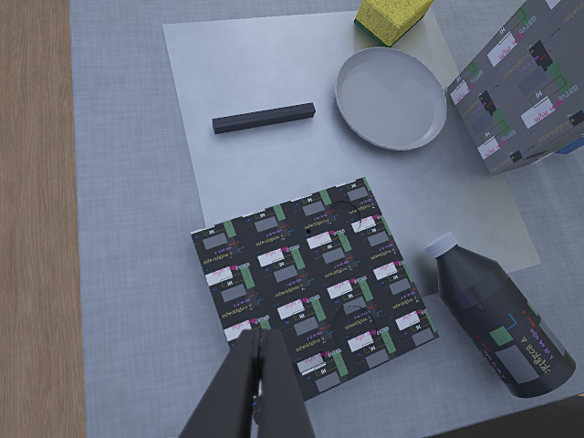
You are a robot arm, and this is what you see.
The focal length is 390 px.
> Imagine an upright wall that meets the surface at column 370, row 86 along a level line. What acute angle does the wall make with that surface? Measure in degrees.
Around 90 deg
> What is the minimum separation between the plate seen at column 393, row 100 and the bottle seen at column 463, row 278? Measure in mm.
Around 106 mm
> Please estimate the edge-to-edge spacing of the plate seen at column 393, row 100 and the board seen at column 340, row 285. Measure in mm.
Around 46 mm
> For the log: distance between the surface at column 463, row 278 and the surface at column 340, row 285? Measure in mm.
Around 114 mm
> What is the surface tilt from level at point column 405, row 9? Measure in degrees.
Around 0 deg
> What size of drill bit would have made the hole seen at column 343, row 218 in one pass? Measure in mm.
Around 38 mm
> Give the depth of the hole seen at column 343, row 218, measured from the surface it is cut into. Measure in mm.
Around 3 mm
